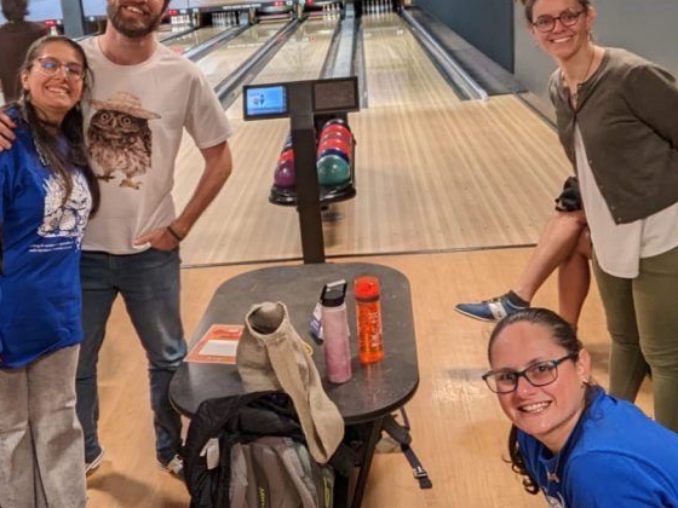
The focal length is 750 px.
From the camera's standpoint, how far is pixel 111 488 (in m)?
2.51

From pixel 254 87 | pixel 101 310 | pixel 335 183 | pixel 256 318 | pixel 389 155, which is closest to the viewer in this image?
pixel 256 318

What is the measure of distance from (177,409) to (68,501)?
49 centimetres

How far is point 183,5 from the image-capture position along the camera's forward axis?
1670 centimetres

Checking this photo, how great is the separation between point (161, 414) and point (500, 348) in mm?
1582

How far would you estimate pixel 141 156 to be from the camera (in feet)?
7.14

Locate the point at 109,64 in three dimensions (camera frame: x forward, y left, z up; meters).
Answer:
(2.11, 0.67, 0.55)

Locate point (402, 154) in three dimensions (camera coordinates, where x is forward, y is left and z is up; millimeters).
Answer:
(6086, -518, 825)

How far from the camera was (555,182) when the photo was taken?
5.04 m

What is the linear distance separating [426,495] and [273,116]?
2073 mm

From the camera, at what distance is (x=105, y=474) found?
258 centimetres

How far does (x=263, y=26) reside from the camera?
16397mm

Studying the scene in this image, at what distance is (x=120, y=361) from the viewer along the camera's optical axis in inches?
130

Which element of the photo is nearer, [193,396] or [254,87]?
[193,396]

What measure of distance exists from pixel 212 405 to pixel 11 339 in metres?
0.55

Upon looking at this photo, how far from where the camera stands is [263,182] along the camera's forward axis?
5685 mm

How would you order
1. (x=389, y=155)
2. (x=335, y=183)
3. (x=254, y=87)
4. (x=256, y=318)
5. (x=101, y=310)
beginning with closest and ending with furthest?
(x=256, y=318), (x=101, y=310), (x=254, y=87), (x=335, y=183), (x=389, y=155)

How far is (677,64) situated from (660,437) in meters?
3.35

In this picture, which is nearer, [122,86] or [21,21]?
[122,86]

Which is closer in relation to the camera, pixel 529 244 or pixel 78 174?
pixel 78 174

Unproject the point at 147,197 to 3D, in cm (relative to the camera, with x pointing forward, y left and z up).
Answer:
(219, 57, 17)

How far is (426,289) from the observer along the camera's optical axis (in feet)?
12.2

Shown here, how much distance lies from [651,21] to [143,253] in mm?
3426
